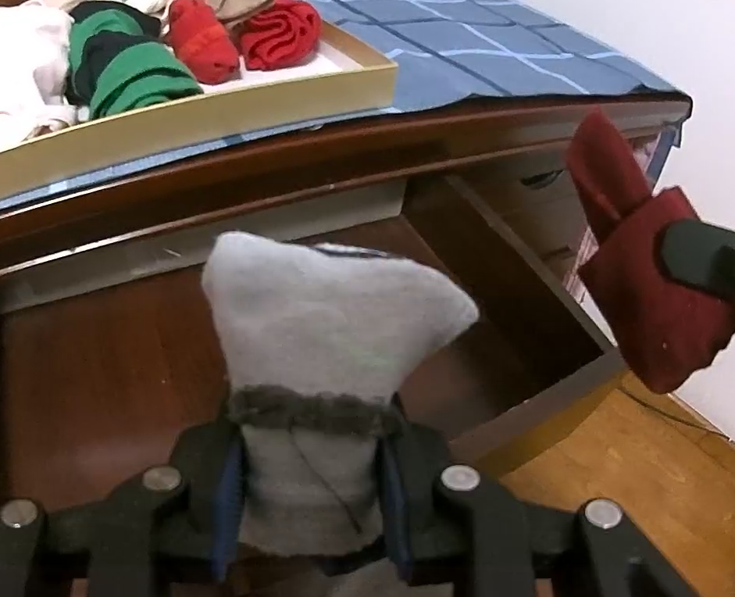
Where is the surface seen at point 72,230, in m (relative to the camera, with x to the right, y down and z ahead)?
(-0.171, -0.038, 0.238)

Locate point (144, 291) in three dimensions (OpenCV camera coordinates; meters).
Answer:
(-0.184, -0.004, 0.365)

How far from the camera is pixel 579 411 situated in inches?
10.62

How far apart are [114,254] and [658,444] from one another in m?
1.23

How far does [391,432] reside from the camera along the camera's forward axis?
0.09 metres

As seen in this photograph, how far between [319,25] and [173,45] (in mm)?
108

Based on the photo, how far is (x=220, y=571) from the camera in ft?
0.22

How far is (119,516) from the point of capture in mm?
64

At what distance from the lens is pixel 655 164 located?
0.58 m

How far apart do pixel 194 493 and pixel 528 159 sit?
0.47 m

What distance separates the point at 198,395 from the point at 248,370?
24.4 cm

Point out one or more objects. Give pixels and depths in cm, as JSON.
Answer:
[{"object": "tray", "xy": [137, 153], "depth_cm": 23.1}, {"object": "cloth", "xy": [481, 40], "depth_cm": 43.7}, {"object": "counter", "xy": [247, 196], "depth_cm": 28.8}]

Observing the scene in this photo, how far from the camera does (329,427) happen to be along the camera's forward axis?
0.293 ft

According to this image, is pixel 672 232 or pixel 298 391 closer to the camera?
pixel 298 391

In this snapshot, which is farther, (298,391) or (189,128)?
(189,128)

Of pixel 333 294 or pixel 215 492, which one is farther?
pixel 333 294

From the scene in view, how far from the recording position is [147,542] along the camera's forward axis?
60mm

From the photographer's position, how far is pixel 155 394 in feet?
1.01
